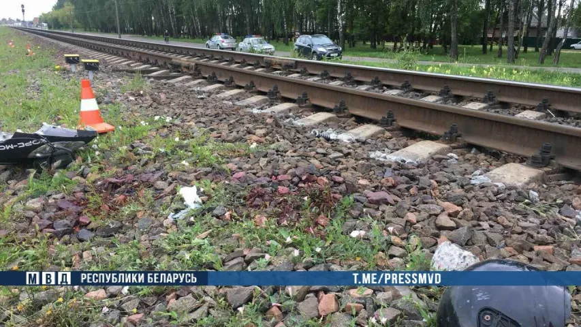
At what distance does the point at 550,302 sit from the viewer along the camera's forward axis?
1.80m

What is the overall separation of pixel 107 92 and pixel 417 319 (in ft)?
28.6

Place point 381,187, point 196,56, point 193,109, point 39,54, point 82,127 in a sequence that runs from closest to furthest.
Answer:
point 381,187 < point 82,127 < point 193,109 < point 196,56 < point 39,54

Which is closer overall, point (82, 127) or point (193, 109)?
point (82, 127)

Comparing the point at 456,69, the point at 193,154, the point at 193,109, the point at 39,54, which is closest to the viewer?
the point at 193,154

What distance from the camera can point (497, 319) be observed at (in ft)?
5.83

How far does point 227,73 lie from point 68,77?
5355mm

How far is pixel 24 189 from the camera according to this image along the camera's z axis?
4.51 m

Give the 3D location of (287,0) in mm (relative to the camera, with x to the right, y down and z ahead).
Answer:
(-273, -16366, 43906)

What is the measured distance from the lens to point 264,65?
13.4 m

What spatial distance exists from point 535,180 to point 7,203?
504 centimetres

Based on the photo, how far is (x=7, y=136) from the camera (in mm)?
4996

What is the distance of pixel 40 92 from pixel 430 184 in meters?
9.43

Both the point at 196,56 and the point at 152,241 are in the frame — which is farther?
the point at 196,56

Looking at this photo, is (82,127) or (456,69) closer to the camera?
(82,127)

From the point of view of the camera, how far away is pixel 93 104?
6336 millimetres

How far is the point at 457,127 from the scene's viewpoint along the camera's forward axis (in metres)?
5.38

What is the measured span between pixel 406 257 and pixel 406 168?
1.73m

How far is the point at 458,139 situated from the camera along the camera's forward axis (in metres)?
5.36

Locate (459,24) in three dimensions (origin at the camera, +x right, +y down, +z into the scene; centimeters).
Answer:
(1459, -1203, 3781)

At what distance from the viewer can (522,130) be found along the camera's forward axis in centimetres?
486

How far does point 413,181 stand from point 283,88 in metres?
5.15

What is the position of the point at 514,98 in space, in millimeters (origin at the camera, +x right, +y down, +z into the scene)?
(3724, -1081, 7273)
